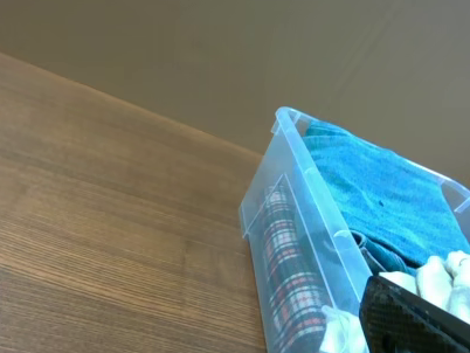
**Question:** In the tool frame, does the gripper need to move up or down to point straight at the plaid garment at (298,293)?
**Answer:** In the gripper's frame, the vertical direction toward the plaid garment at (298,293) is down.

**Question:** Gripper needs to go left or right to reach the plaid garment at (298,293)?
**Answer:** With respect to the fingers, the plaid garment is located on the right.

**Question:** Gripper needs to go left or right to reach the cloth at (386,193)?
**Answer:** With respect to the fingers, the cloth at (386,193) is located on the right.

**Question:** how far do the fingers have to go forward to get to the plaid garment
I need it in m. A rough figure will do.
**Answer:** The along-axis distance from the fingertips to the plaid garment works out to 0.15 meters.

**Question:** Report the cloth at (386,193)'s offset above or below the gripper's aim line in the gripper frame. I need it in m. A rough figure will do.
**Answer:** The gripper's vertical error to the cloth at (386,193), expressed in its own frame, is 0.14 meters down.

